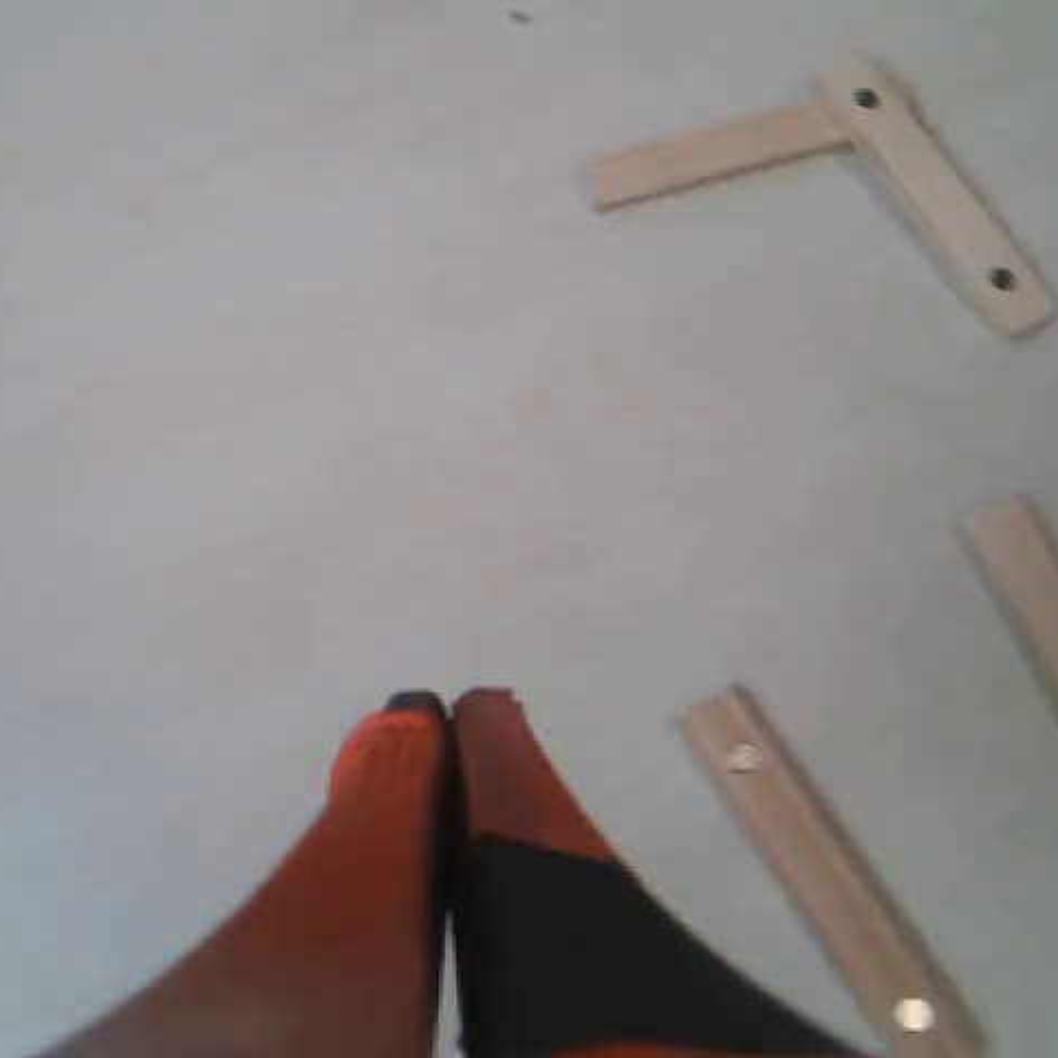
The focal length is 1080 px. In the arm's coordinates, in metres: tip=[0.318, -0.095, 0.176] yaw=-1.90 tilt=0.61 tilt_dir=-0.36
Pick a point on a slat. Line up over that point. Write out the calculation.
Slat: at (882, 959)
Where the gripper would land: (434, 766)
Offset right in the picture ≈ 0.117 m
Offset up in the picture ≈ -0.048 m
Picture right, in the arm's axes = (cos(yaw), sin(yaw)) = (cos(-1.90), sin(-1.90)) = (-0.323, -0.946)
Picture up, in the arm's axes = (-sin(yaw), cos(yaw)) = (0.946, -0.323)
Move = offset right * picture right + offset up * picture up = 0.117 * (-0.323, -0.946) + (-0.048) * (0.946, -0.323) = (-0.083, -0.095) m
Target = tip + move = (0.318, -0.095) + (-0.083, -0.095) = (0.235, -0.190) m
Distance to move = sqrt((-0.083)^2 + (-0.095)^2) = 0.126 m
Lined up before the move (within 0.02 m)? 0.126 >= 0.02, so no
